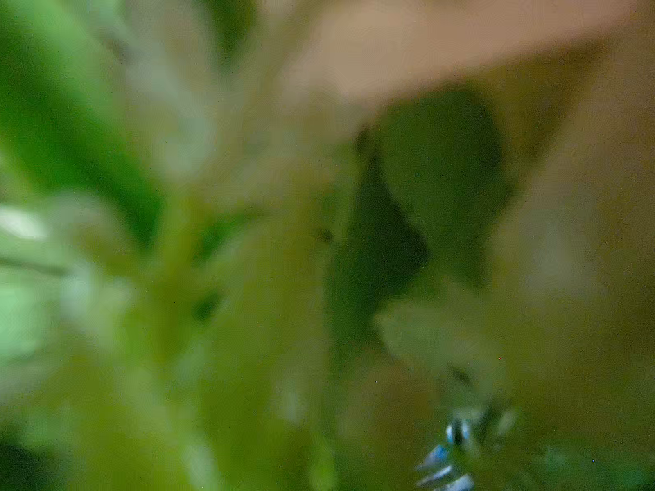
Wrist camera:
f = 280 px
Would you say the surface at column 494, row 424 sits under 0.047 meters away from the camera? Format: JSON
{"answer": false}
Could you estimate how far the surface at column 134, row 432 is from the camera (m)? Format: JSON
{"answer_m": 0.073}
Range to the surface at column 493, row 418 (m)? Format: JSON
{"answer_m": 0.073}
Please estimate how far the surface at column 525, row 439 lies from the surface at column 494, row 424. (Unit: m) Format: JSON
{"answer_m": 0.007}
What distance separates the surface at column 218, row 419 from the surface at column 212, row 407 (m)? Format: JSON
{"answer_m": 0.003}
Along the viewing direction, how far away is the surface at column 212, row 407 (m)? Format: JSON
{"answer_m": 0.076}
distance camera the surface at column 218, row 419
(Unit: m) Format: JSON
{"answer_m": 0.075}
